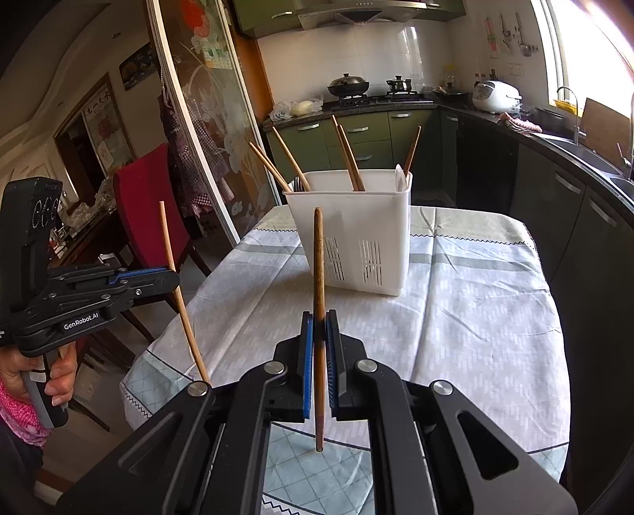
the surface at (495,328) → the surface at (405,122) length (centimetres): 163
the surface at (495,328) depth (centimetres): 24
depth at the surface at (302,378) (centimetres): 7
